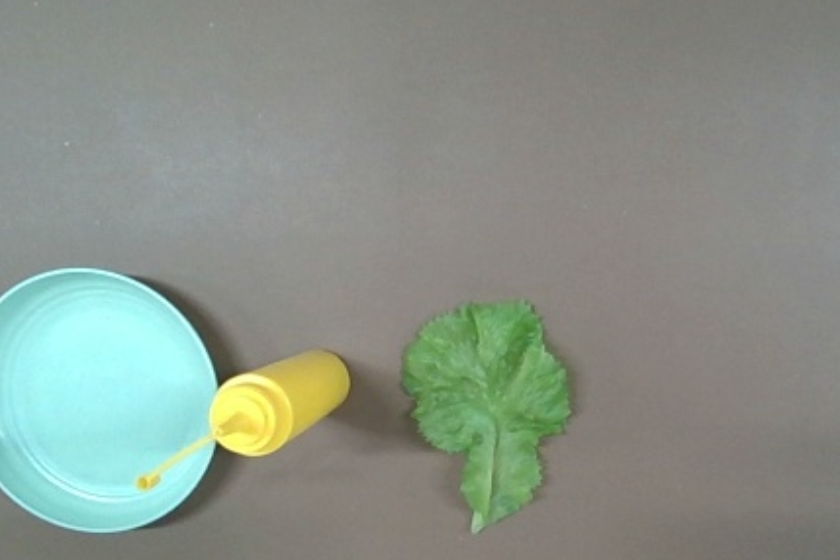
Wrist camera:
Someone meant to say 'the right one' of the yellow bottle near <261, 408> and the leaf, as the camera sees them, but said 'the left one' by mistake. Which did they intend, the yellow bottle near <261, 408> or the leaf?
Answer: the leaf
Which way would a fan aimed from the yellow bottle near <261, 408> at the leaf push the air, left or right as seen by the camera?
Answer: right
